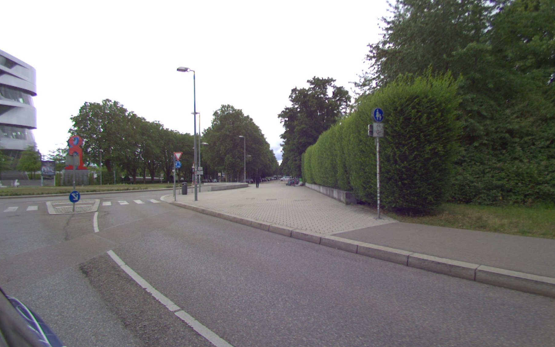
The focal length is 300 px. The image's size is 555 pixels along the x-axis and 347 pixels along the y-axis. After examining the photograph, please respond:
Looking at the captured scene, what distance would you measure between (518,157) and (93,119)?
88.6 meters

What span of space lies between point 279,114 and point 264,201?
31.0m

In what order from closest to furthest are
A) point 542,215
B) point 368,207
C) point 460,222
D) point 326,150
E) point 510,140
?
point 460,222, point 542,215, point 368,207, point 510,140, point 326,150

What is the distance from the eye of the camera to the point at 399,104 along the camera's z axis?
8.78 meters

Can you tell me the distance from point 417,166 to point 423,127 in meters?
1.09

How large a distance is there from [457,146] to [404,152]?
1458 millimetres

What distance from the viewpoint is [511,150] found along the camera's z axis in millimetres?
12422

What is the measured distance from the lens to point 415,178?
8.94 metres

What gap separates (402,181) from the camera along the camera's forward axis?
8.86m

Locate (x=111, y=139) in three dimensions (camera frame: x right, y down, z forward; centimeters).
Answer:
(-4289, -853, 7839)

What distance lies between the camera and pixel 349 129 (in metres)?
13.1

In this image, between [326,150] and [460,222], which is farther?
[326,150]

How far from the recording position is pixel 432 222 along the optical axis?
7593 mm

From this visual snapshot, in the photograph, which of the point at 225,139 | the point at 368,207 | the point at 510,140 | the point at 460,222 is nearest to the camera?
the point at 460,222

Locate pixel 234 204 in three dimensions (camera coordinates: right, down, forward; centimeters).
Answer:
(-189, 134, 1336)

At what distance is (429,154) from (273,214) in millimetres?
4937

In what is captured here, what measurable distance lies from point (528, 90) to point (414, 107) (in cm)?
1154

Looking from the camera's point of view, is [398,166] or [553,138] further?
[553,138]

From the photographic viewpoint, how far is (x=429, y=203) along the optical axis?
8.90 m

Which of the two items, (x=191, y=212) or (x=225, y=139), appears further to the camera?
(x=225, y=139)

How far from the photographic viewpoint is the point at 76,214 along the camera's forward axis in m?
12.2

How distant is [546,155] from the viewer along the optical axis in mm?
11486

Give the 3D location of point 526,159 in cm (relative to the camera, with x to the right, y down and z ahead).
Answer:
(975, -54, 1192)
